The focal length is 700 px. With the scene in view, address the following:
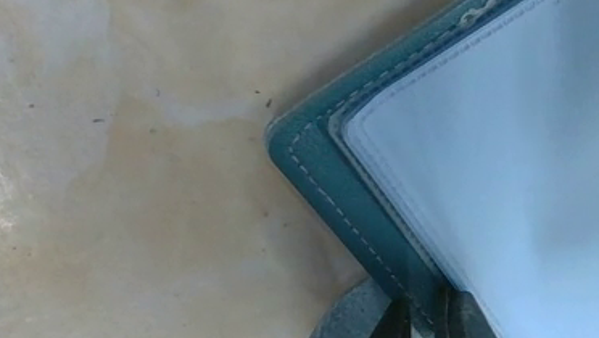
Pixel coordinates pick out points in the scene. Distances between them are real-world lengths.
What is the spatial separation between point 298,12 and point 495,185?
48mm

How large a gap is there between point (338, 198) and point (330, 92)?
2.0 cm

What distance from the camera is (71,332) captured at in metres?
0.141

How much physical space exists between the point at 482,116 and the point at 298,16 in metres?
0.037

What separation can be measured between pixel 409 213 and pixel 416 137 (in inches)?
0.60

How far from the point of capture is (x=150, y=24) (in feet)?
0.387

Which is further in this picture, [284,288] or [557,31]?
[284,288]

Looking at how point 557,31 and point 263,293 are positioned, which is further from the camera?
point 263,293

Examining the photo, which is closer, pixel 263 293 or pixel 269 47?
pixel 269 47

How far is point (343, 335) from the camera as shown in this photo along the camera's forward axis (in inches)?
4.58

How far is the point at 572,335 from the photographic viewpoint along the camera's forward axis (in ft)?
0.488

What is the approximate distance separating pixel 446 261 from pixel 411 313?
0.049 ft

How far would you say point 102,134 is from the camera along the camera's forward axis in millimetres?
125

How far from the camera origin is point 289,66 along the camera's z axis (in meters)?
0.123

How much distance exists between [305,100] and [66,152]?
4.0cm

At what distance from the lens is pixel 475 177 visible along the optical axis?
129mm

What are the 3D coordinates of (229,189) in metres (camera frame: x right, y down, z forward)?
(-0.012, 0.004, 0.132)

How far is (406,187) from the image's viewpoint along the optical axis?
0.421ft

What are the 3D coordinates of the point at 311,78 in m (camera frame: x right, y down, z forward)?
(0.003, -0.016, 0.125)

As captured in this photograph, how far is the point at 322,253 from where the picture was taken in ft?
0.461

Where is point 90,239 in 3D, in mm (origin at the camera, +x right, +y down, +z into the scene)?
(-36, 13, 133)
